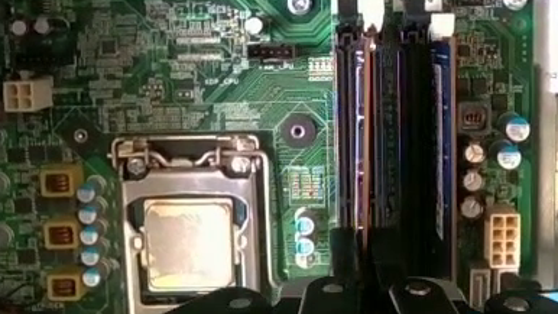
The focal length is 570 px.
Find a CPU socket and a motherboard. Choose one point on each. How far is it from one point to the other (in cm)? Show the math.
CPU socket: at (194, 190), depth ≈ 19.3 cm
Motherboard: at (81, 162), depth ≈ 19.6 cm
Offset in the image plane ≈ 4.1 cm
Depth offset = 19.6 − 19.3 = 0.3 cm
Total distance = √(offset in the image plane² + depth offset²) = √(4.1² + 0.3²) = 4.1 cm
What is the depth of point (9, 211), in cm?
19.8
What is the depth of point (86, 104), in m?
0.195
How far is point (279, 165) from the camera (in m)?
0.196
